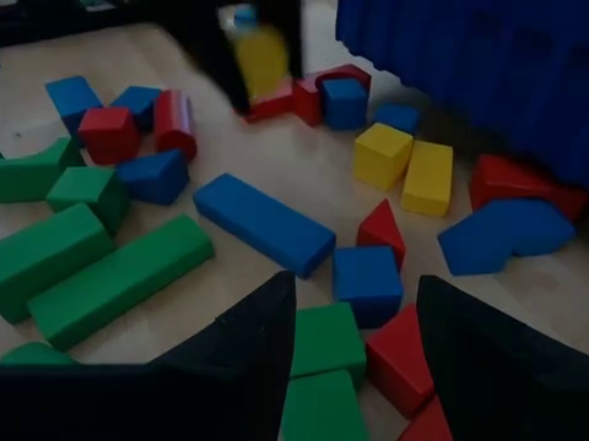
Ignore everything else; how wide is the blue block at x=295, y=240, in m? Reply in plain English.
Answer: The width across the blue block at x=295, y=240 works out to 0.031 metres.
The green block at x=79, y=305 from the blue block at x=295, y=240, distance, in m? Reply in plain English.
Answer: distance from the green block at x=79, y=305 to the blue block at x=295, y=240 is roughly 0.112 metres
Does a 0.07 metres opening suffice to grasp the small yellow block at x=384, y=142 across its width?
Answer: Yes
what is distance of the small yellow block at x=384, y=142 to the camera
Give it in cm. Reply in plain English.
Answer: Seen from the camera, the small yellow block at x=384, y=142 lies at a depth of 26.6 centimetres.
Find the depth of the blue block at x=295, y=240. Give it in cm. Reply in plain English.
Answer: The camera sees the blue block at x=295, y=240 at a depth of 22.4 centimetres.
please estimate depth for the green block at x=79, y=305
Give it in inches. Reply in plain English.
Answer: From the viewpoint of this photo, the green block at x=79, y=305 is 7.6 inches away.
